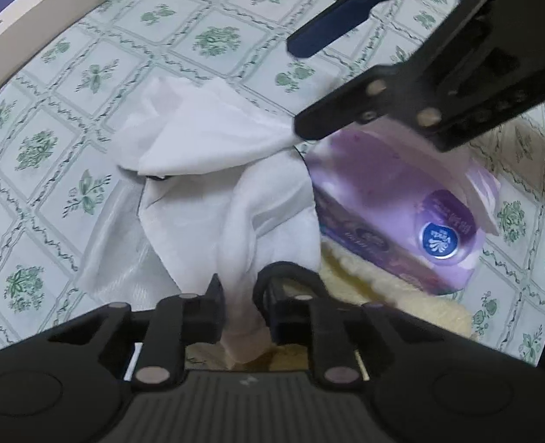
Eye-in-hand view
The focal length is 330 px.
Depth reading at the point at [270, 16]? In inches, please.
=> 11.7 inches
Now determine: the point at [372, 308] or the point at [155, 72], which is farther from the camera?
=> the point at [155, 72]
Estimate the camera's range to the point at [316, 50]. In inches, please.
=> 6.8 inches
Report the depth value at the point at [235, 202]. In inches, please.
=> 6.2 inches
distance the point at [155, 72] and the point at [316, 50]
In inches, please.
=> 6.9 inches
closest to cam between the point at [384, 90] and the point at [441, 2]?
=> the point at [384, 90]
